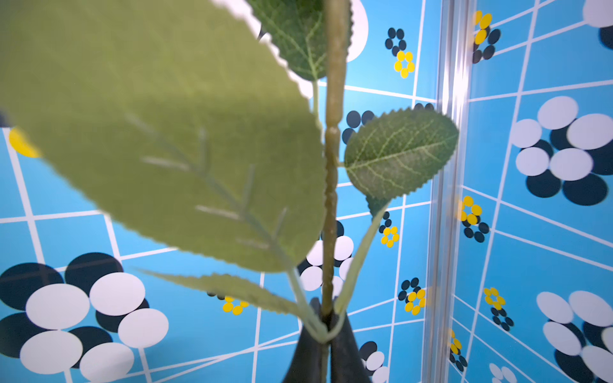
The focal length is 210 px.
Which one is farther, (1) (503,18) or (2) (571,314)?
(1) (503,18)

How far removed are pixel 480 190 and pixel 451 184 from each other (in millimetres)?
41

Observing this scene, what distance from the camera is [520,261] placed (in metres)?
0.304

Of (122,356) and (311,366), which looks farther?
(122,356)

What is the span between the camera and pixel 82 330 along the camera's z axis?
0.261 metres

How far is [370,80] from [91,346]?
1.634ft

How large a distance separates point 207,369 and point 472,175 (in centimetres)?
50.5

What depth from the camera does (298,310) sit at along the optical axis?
80mm

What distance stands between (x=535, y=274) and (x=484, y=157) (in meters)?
0.164

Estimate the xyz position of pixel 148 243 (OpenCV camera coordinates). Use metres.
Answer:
(-0.212, 0.065, 0.267)

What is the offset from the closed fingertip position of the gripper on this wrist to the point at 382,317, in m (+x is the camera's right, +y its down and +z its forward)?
(0.124, 0.186, 0.323)

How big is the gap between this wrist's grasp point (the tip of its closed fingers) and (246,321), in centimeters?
29.7

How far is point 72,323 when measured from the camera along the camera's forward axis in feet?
0.842

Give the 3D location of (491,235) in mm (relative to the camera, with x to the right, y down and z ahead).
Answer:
(271, 70, 337)

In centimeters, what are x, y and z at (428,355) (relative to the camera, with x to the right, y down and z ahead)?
(23.9, 34.2, 46.5)

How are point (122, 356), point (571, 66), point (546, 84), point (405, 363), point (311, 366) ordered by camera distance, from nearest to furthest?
point (311, 366), point (571, 66), point (546, 84), point (122, 356), point (405, 363)

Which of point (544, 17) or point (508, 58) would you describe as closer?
point (544, 17)

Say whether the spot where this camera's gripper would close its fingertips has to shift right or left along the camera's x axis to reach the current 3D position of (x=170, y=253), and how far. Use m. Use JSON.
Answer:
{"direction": "left", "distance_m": 0.194}

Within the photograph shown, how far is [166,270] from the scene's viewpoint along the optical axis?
11.00 inches

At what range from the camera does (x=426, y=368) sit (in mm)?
475

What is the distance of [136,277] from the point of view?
269 mm

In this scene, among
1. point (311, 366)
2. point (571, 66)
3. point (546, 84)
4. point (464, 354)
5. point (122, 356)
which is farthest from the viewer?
point (464, 354)

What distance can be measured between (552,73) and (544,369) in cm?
36.5

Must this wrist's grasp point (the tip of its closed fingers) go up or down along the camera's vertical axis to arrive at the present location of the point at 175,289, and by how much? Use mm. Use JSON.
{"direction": "down", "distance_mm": 77}

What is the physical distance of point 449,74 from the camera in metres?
0.348

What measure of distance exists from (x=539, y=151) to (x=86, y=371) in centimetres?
62.7

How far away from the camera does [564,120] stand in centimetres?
24.4
